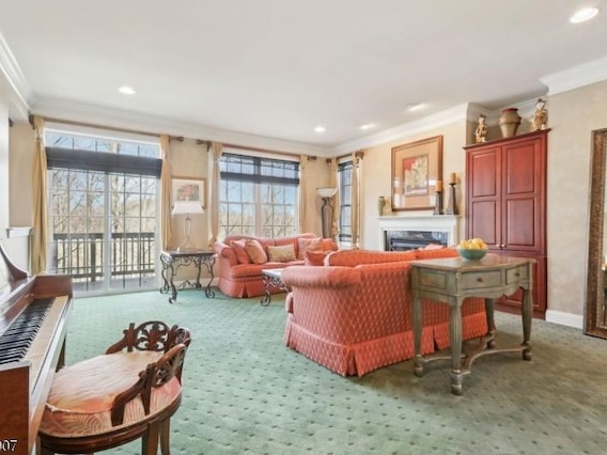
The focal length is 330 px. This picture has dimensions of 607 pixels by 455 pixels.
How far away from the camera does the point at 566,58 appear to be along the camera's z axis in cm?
347

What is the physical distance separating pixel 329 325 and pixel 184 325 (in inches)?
77.6

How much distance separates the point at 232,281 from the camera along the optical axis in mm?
5180

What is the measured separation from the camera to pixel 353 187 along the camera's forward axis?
6.85m

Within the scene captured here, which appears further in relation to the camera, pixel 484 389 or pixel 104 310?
pixel 104 310

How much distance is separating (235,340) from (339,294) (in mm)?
1343

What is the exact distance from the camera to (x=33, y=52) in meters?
3.36

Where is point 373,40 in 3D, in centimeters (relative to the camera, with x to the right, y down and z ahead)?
(65, -175, 311)

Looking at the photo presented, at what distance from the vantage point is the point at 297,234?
707 centimetres

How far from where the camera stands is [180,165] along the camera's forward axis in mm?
5822

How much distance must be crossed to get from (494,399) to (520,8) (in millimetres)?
2944

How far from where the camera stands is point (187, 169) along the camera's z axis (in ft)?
19.3

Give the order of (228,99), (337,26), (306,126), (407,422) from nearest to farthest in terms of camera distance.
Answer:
1. (407,422)
2. (337,26)
3. (228,99)
4. (306,126)

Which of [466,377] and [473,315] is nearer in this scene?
[466,377]

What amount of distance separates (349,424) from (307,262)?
1.27m

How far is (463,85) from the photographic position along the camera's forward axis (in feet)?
13.6

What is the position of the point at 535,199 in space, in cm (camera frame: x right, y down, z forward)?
(285, -35, 409)

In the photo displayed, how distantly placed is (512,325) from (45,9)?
5399mm

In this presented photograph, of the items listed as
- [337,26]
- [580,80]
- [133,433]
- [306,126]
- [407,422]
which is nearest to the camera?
[133,433]

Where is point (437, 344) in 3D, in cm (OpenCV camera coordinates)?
(119, 104, 296)

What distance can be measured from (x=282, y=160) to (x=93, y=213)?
358cm

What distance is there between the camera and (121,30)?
2956 millimetres
